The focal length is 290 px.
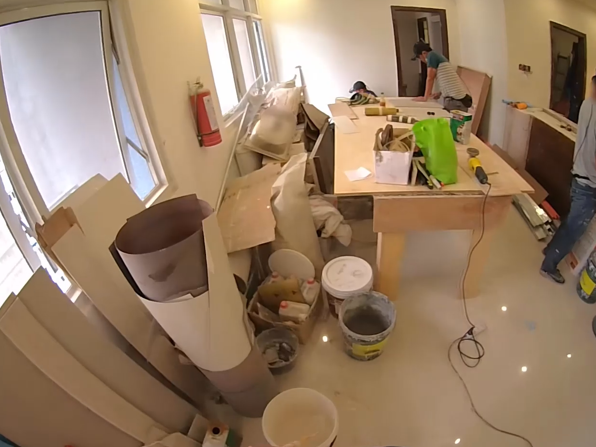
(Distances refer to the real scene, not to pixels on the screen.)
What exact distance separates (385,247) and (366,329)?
0.470m

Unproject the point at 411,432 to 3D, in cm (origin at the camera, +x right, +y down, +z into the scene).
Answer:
(56.3, 100.7, 107.9)

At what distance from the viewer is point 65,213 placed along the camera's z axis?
83.0 cm

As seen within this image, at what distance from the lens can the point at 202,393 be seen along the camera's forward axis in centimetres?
148.2

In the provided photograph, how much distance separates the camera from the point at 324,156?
8.616ft

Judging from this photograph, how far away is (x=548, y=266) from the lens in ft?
5.281

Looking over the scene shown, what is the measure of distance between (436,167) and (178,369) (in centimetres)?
167.5

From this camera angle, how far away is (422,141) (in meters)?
1.426

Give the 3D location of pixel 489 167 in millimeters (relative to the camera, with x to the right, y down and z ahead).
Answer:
(1073, -314, 1368)

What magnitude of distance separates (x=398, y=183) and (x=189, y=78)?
1429 mm

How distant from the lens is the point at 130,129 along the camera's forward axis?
4.428 feet

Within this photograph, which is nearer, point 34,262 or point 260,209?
point 34,262

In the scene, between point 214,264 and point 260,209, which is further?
point 260,209

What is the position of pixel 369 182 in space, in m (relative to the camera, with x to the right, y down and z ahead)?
(0.383, -0.219, 1.525)

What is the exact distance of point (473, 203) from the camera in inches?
52.27

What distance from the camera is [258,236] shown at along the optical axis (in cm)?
166.1

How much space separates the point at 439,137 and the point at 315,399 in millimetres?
1294

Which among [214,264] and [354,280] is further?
[354,280]

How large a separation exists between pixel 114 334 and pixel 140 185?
89.3cm

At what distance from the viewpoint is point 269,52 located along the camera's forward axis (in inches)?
158.08

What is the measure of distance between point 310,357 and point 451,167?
129.4cm
